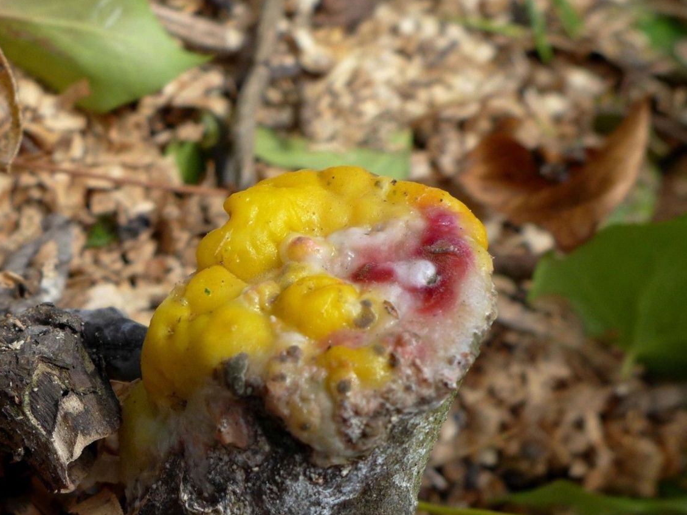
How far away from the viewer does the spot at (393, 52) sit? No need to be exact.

Close to 0.30 metres.

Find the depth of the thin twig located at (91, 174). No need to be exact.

It's roughly 0.23 metres from the lens.

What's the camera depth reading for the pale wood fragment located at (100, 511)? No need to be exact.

0.16 metres.

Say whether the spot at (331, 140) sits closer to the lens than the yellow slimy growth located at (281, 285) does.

No.

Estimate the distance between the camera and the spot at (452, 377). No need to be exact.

Somewhere near 0.14 metres.

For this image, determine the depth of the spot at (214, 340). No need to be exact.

0.14 metres.

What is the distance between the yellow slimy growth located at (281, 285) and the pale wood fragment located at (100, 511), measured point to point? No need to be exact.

About 0.04 metres, straight-line.

